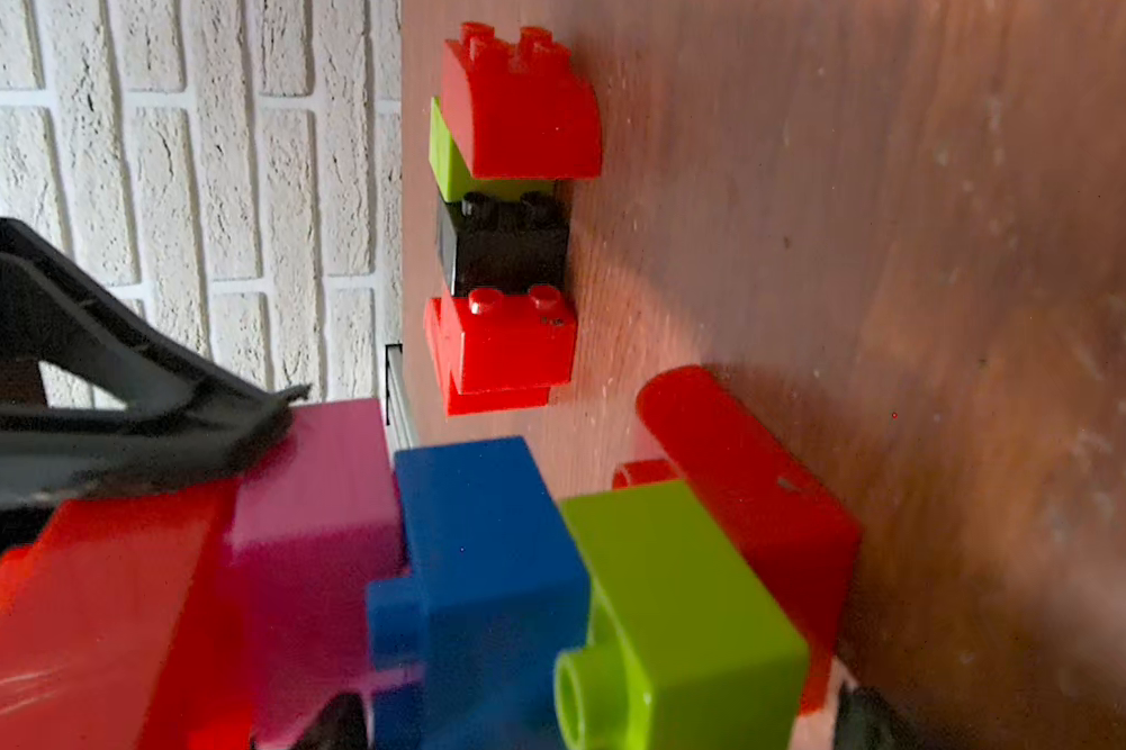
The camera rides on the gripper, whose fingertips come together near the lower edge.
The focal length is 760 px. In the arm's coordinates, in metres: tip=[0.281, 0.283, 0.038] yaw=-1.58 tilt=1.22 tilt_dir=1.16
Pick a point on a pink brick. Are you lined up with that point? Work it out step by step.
Pink brick: pixel (320, 534)
Going straight down, the gripper lands at: (613, 736)
Gap right in the image ~ -0.017 m
Gap up in the image ~ 0.023 m
Image right, in the arm's axes = (cos(yaw), sin(yaw)) = (cos(-1.58), sin(-1.58)) = (-0.009, -1.000)
Image up, in the arm's axes = (-sin(yaw), cos(yaw)) = (1.000, -0.009)
Move = gap right * image right + gap up * image up = -0.017 * (-0.009, -1.000) + 0.023 * (1.000, -0.009) = (0.023, 0.017) m
New position = tip + move = (0.281, 0.283) + (0.023, 0.017) = (0.304, 0.300) m
Length of the move = sqrt(0.023**2 + 0.017**2) = 0.029 m
Lined up (within 0.02 m)? 0.029 >= 0.02, so no
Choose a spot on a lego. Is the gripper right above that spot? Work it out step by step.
Lego: pixel (484, 610)
Going straight down, the gripper lands at: (613, 736)
Gap right in the image ~ 0.002 m
Gap up in the image ~ 0.019 m
Image right, in the arm's axes = (cos(yaw), sin(yaw)) = (cos(-1.58), sin(-1.58)) = (-0.009, -1.000)
Image up, in the arm's axes = (-sin(yaw), cos(yaw)) = (1.000, -0.009)
Move = gap right * image right + gap up * image up = 0.002 * (-0.009, -1.000) + 0.019 * (1.000, -0.009) = (0.019, -0.002) m
New position = tip + move = (0.281, 0.283) + (0.019, -0.002) = (0.300, 0.281) m
Length of the move = sqrt(0.019**2 + (-0.002)**2) = 0.019 m
Lined up (within 0.02 m)? 0.019 < 0.02, so yes
